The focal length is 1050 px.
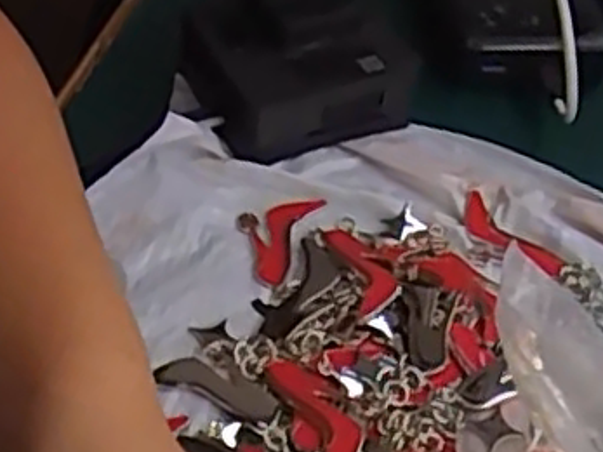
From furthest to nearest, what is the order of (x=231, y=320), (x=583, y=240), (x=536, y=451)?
(x=583, y=240) > (x=231, y=320) > (x=536, y=451)

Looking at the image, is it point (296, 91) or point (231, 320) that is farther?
point (296, 91)

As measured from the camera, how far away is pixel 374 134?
421 mm

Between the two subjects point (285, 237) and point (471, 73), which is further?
point (471, 73)

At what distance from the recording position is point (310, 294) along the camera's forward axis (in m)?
0.363

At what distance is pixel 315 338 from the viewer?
34.8cm

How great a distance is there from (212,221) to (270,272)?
31mm

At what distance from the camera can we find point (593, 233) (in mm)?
396

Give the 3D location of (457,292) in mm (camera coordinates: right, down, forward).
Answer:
(54, 23, 362)

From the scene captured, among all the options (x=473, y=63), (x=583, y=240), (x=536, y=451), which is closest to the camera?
(x=536, y=451)

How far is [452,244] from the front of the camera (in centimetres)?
38.6

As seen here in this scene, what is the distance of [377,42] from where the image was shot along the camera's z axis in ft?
1.363

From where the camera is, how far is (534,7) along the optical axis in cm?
44.9

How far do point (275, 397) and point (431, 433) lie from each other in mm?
50

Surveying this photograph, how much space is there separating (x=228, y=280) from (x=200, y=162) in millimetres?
55

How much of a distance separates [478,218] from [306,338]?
3.59 inches

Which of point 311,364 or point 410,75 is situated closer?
point 311,364

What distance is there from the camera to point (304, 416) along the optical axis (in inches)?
12.80

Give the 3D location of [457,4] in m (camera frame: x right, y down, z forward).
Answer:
(0.068, -0.096, 0.451)

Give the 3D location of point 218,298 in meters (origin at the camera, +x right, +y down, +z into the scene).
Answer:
(-0.029, 0.025, 0.363)

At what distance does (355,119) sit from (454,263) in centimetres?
7.3

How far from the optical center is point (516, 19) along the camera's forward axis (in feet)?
1.493

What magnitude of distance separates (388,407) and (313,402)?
2.4cm
